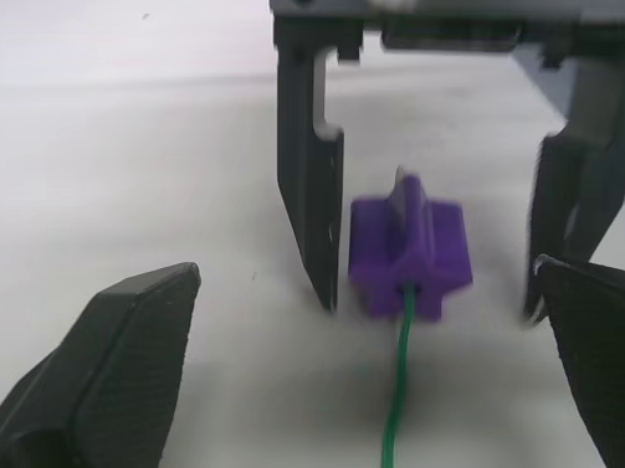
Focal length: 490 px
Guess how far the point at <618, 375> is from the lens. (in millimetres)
71
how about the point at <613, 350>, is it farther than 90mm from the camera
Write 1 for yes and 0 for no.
0
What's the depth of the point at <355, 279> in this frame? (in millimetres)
125
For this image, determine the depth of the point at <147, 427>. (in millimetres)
72
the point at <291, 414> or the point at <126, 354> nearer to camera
point at <126, 354>
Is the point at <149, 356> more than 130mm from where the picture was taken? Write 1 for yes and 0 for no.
0
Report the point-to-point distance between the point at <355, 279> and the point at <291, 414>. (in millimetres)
36
